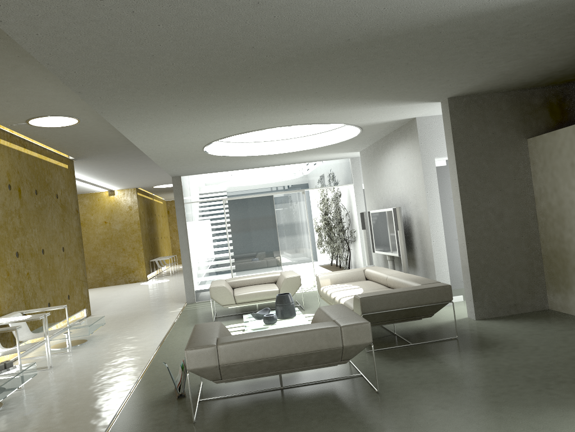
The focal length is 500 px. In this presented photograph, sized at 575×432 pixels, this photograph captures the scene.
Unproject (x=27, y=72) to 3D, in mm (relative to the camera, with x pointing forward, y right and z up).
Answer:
(5142, -2687, 1481)

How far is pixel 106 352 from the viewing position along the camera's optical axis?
22.0 ft

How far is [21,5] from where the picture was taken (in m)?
2.55

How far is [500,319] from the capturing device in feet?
19.4

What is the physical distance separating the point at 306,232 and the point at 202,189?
2.43m

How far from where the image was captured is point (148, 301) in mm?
11754

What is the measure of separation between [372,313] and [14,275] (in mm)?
5193

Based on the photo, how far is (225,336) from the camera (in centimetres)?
442

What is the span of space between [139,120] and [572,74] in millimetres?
4818

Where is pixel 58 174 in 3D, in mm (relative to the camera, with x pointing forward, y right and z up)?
(9563, -4394, 803)

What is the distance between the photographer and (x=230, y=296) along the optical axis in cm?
793

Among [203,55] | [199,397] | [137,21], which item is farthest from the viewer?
[199,397]

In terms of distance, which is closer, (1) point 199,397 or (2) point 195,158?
(1) point 199,397

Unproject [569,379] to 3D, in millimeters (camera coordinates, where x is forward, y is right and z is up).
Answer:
(3775, 2139, -1237)

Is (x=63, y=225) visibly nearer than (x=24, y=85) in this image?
No

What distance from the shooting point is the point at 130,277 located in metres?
17.4

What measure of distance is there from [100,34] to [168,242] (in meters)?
22.1

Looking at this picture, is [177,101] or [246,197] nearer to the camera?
[177,101]

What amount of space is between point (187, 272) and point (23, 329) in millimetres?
4185

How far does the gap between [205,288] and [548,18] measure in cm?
839

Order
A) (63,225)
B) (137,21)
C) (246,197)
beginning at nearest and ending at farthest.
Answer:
1. (137,21)
2. (63,225)
3. (246,197)

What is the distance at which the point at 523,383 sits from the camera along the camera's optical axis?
3810 mm

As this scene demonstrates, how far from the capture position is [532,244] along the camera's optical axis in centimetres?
610
